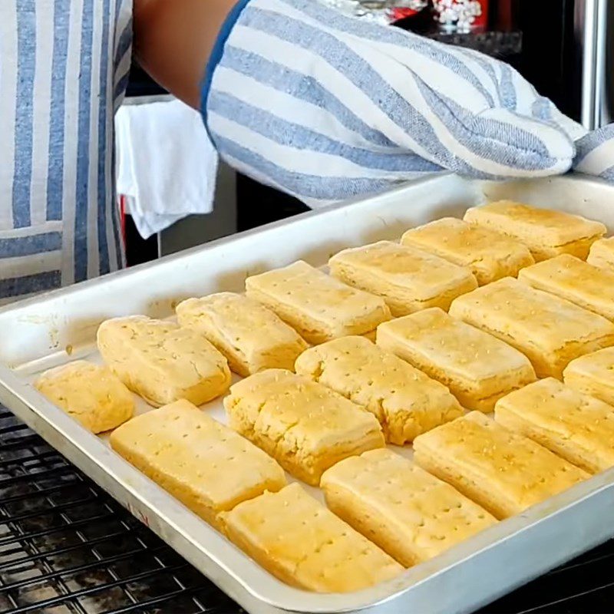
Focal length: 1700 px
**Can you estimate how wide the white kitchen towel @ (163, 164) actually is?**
About 0.5 feet across.

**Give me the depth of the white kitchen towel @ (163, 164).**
Its depth is about 9.0 feet.

